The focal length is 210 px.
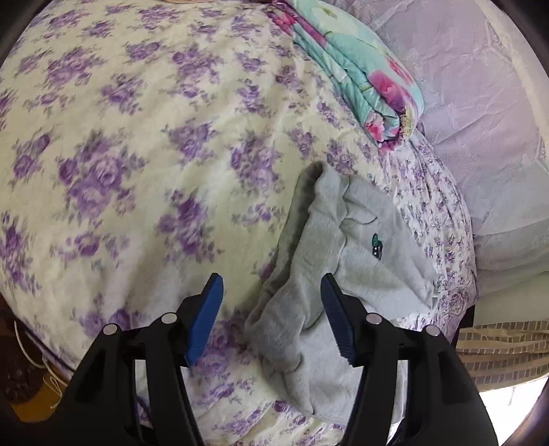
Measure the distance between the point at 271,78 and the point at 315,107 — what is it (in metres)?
0.08

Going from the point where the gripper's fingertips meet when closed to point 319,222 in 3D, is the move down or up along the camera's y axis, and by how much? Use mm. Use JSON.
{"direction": "up", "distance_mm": 39}

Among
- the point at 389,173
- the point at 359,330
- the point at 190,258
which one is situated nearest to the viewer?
the point at 359,330

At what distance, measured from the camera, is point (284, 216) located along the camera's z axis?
21.1cm

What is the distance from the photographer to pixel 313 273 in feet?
0.58

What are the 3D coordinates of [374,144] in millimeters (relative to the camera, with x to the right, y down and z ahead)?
(212, -167, 376)

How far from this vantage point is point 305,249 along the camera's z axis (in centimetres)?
18.5

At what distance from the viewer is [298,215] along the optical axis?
0.22 m

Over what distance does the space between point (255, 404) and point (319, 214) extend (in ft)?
0.66

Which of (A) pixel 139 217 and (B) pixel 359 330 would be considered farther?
(A) pixel 139 217

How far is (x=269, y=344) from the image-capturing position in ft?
0.47

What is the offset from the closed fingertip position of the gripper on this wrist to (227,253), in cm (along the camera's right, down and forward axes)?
(-3.5, -1.3, 3.7)

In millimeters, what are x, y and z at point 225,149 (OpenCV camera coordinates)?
(-42, -71, 184)

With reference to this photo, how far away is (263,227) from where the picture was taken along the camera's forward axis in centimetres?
19.3

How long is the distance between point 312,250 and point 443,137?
0.79 meters

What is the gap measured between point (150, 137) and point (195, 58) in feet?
0.41

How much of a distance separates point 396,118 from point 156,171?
0.42m

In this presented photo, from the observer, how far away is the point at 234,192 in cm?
18.2

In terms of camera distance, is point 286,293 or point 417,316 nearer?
point 286,293

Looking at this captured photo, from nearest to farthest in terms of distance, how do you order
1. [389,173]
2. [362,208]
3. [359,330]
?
[359,330]
[362,208]
[389,173]

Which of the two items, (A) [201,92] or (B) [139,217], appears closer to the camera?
(B) [139,217]

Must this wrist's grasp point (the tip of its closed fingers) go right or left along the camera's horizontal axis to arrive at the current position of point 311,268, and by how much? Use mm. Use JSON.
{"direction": "right", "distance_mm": 34}

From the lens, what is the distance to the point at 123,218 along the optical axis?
0.400 feet

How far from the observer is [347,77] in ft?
1.07

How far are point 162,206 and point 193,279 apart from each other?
5.9 centimetres

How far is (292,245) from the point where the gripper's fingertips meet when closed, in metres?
0.08

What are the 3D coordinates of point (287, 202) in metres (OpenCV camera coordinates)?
(0.017, -0.025, 0.218)
